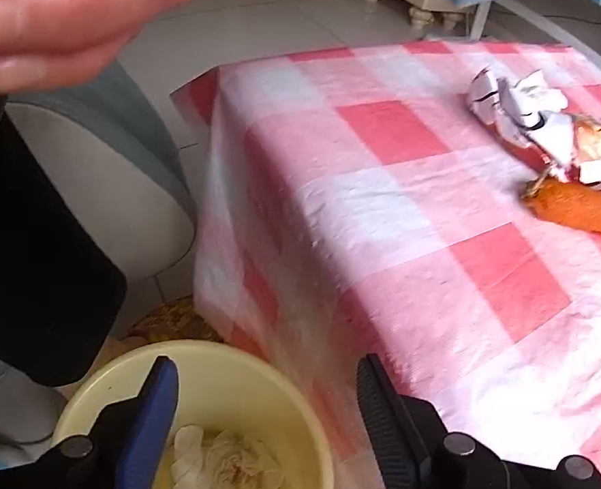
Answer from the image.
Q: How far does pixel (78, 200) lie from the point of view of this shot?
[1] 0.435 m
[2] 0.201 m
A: 1
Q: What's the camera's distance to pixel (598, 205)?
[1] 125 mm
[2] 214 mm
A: 2
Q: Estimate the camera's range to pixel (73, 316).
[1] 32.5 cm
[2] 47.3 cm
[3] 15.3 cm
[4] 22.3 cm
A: 1
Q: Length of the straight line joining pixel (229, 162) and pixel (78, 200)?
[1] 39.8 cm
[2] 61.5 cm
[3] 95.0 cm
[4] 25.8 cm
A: 4
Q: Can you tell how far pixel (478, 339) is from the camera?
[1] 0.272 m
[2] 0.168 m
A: 2
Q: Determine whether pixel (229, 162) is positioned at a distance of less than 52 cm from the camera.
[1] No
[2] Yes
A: 2
